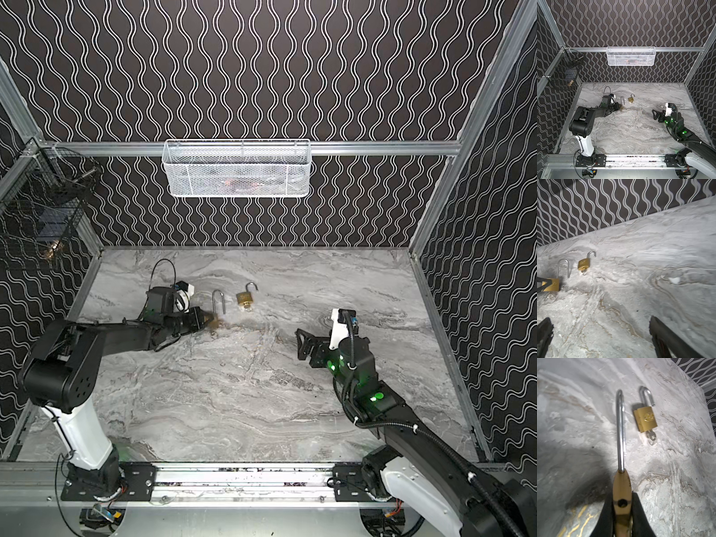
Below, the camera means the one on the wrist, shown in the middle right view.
Is the surface at x=540, y=189 farther from the camera than the blurred glint at x=551, y=297, or is it the other way around? Answer in a sentence.
=> From the camera's viewpoint, the farther of the surface at x=540, y=189 and the blurred glint at x=551, y=297 is the surface at x=540, y=189.
Is the long-shackled padlock at x=554, y=285 more in the foreground than the surface at x=673, y=345? Yes or no?
=> No
Quick one: the surface at x=699, y=227 nearer the lens than the surface at x=625, y=314? Yes or no?
=> No
